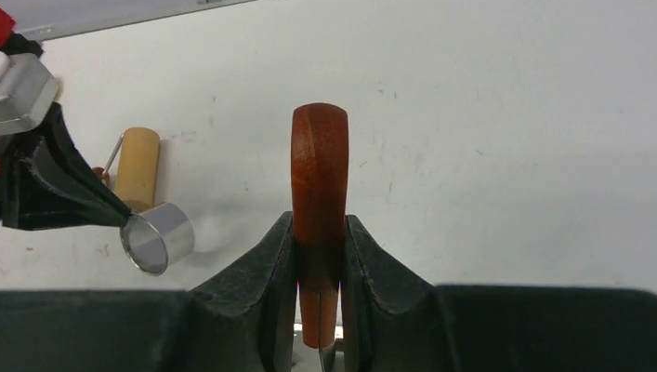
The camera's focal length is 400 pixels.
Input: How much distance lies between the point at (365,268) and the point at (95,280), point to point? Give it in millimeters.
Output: 451 millimetres
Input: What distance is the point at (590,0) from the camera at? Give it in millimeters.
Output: 381 millimetres
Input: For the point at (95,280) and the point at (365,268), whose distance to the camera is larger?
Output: the point at (95,280)
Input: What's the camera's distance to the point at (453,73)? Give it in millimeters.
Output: 399 millimetres
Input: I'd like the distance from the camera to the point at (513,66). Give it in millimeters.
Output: 381 millimetres
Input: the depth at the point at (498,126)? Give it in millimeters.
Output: 364 millimetres
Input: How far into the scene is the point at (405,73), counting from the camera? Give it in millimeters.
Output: 418 millimetres
